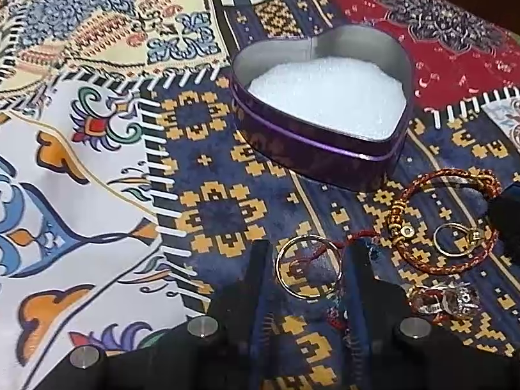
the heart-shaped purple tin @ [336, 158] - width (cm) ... 9
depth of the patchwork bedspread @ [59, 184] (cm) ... 16
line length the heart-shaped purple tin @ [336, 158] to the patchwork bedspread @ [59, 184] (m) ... 0.13
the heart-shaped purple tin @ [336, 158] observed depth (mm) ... 180
